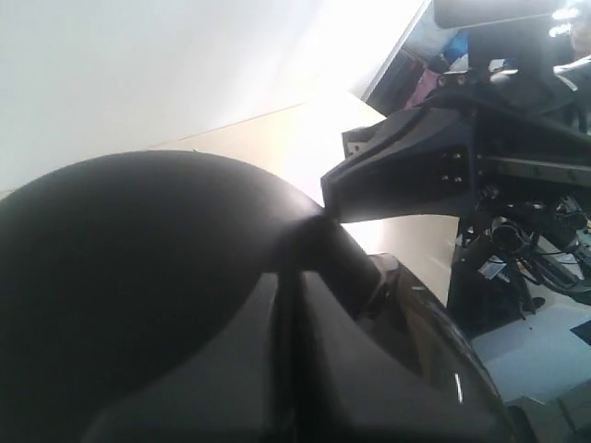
Looking through the camera, the surface at column 419, row 233 is about 1.22 m away.
Looking through the camera, the surface at column 478, row 319 is about 1.31 m away.
Looking through the camera, the surface at column 271, row 25 is about 1.02 m away.
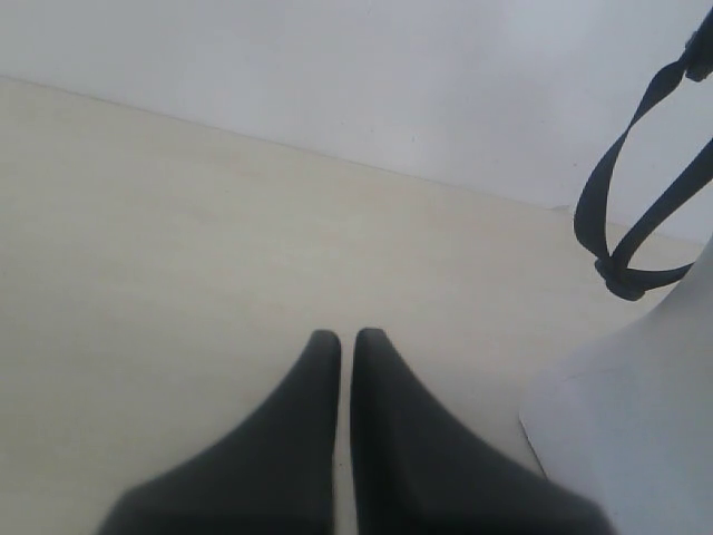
Looking through the camera, the surface at column 548, row 48 is about 0.60 m away.
Looking through the camera, the surface at column 316, row 270 is about 0.46 m away.
Looking through the camera, the surface at column 671, row 157 is about 0.70 m away.
